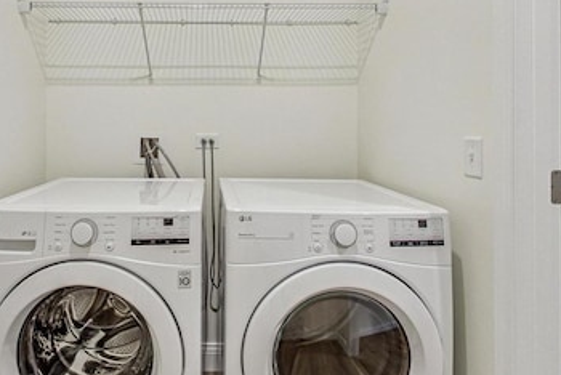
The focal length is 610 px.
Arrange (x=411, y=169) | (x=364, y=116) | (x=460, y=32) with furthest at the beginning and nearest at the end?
1. (x=364, y=116)
2. (x=411, y=169)
3. (x=460, y=32)

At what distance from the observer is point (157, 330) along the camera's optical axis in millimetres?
1547

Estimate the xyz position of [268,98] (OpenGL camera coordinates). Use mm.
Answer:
(-61, 398, -2814)

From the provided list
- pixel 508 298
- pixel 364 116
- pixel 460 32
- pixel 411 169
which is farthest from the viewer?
pixel 364 116

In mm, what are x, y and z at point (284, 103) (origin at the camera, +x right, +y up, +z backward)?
(11, 377, -2826)

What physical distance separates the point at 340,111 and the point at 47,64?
134 centimetres

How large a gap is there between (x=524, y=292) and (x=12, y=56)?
1.86 metres

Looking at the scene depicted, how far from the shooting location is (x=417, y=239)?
1.65 m

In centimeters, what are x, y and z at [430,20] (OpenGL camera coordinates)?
(47, 52, -204)

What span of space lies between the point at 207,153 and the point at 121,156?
1.28 ft

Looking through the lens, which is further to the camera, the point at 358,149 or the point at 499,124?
the point at 358,149

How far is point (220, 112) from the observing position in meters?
2.78

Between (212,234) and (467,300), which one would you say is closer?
(467,300)

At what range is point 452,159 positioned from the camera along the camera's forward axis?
6.08ft

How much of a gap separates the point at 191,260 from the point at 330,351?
1.56 feet

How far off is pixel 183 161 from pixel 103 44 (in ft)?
2.07

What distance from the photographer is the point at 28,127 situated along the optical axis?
2.38 m

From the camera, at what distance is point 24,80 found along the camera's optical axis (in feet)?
7.69

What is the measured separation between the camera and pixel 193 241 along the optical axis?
160cm

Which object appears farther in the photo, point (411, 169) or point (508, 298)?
point (411, 169)

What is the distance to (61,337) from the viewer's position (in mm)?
1661

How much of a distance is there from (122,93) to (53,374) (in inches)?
56.6

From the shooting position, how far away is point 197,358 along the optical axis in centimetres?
159
